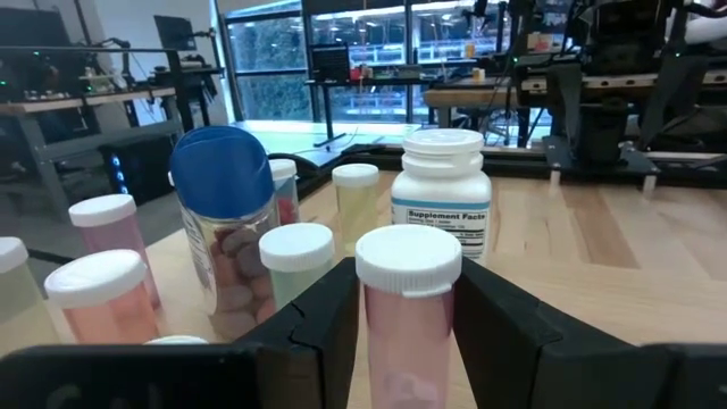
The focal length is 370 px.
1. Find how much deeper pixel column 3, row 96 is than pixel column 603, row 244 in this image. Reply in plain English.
The difference in camera distance, pixel column 3, row 96 minus pixel column 603, row 244, is 2.03 m.
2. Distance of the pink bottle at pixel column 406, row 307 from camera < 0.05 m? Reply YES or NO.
NO
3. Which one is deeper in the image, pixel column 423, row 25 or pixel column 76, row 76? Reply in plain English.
Ranking pixel column 76, row 76 and pixel column 423, row 25 by depth, the farther comes out as pixel column 423, row 25.
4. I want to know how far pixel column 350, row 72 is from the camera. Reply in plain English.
From the viewpoint of this photo, pixel column 350, row 72 is 3.51 m away.
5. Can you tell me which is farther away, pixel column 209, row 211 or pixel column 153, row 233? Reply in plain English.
Between pixel column 209, row 211 and pixel column 153, row 233, the one lying at greater depth is pixel column 153, row 233.
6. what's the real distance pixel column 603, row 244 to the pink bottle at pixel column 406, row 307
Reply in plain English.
The segment joining pixel column 603, row 244 and the pink bottle at pixel column 406, row 307 has a length of 0.32 m.
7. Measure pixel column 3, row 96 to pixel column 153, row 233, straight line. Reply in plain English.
Measured in 3D, the distance from pixel column 3, row 96 to pixel column 153, row 233 is 1.29 m.
